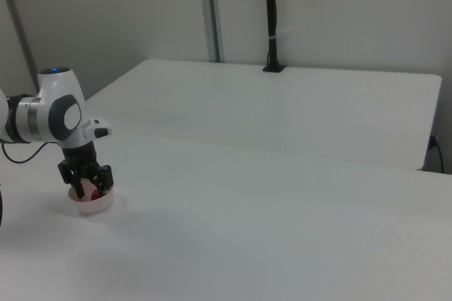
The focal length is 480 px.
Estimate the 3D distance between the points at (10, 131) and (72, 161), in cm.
18.1
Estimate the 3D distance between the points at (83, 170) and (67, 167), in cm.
6.1
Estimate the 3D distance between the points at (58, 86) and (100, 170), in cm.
23.6
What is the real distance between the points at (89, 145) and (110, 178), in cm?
10.0
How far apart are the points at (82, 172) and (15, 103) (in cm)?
25.5
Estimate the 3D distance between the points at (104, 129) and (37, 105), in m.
0.19
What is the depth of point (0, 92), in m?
0.79
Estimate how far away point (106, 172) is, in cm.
116.3
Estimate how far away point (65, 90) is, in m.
1.03
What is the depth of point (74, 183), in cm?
121.7
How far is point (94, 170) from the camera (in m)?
1.17
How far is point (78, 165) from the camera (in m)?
1.14
